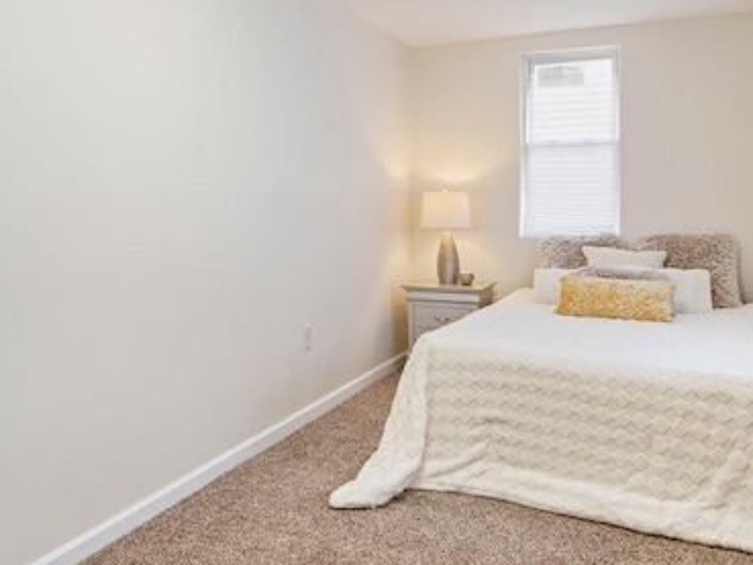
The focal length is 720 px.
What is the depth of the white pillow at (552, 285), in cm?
409.4
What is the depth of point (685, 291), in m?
3.820
